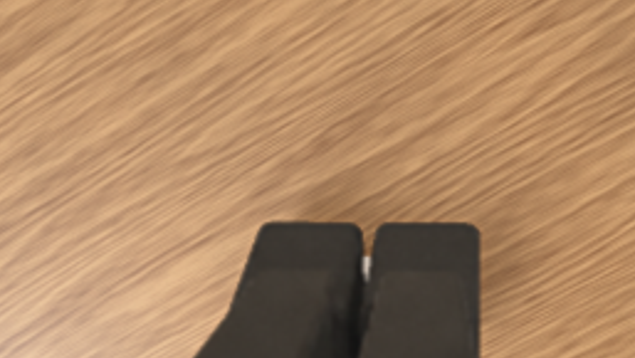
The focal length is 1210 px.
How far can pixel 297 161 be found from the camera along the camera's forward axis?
416 mm

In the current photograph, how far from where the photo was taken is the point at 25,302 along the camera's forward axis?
0.457 meters

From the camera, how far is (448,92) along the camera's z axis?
396 millimetres

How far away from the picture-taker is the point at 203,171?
0.423 m
